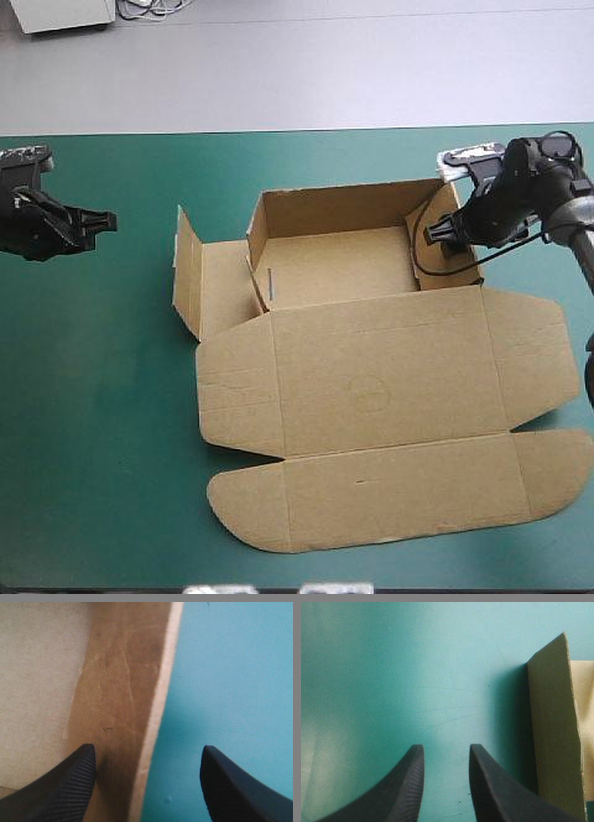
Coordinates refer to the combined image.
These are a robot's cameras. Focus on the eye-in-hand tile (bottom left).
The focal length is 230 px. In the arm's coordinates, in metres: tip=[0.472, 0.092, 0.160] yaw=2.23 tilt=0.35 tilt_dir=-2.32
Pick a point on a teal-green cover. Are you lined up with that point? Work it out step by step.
Teal-green cover: pixel (238, 670)
Spot straight below the gripper: (148, 760)
Gap right in the picture: about 0.070 m
Gap up in the picture: about 0.058 m
Picture right, in the arm's axes = (cos(yaw), sin(yaw)) = (cos(2.23), sin(2.23)) = (-0.612, 0.790)
Picture up, in the arm's axes = (-sin(yaw), cos(yaw)) = (-0.790, -0.612)
Move = gap right * picture right + gap up * picture up = 0.070 * (-0.612, 0.790) + 0.058 * (-0.790, -0.612) = (-0.089, 0.020) m
New position = tip + move = (0.472, 0.092) + (-0.089, 0.020) = (0.383, 0.112) m
Distance to move = sqrt((-0.089)^2 + 0.020^2) = 0.091 m
Lined up (within 0.02 m)? 0.091 >= 0.02, so no
